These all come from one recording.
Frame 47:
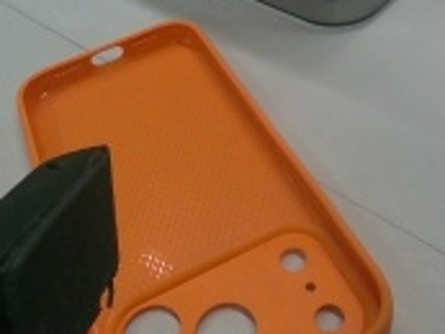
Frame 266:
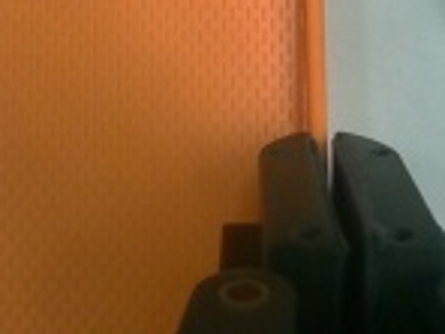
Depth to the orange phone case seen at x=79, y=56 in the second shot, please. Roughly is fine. Around 4 inches.
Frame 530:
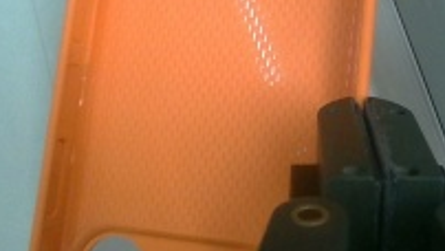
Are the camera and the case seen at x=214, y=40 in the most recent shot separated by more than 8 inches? No.
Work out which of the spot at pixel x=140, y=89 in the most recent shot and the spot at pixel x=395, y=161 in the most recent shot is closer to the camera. The spot at pixel x=395, y=161 in the most recent shot.
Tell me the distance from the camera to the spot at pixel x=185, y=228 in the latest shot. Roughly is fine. Around 4 inches.
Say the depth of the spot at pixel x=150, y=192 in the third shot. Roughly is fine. Around 4 inches.
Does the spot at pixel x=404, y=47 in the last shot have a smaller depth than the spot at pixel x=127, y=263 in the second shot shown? No.
